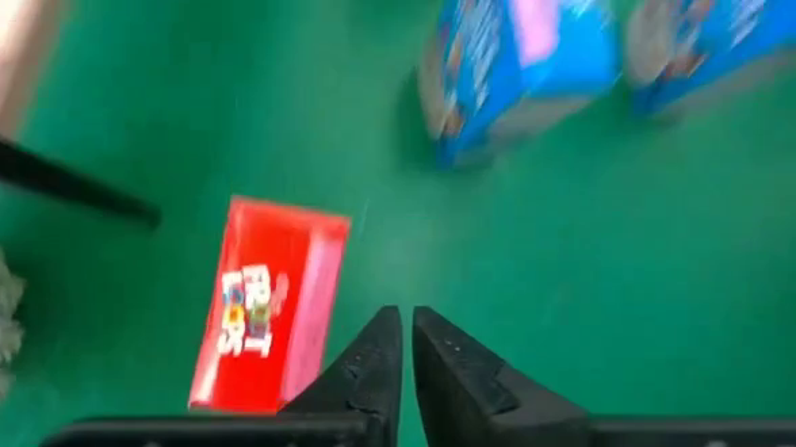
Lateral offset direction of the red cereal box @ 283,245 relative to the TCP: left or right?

left

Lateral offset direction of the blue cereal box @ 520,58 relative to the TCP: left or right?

right

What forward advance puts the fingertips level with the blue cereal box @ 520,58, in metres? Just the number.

0.086

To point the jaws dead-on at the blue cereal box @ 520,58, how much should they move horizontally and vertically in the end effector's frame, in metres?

0.049 to the right / 0.066 up

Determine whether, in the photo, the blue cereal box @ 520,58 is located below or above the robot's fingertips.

above

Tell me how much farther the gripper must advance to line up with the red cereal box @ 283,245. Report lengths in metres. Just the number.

0.046

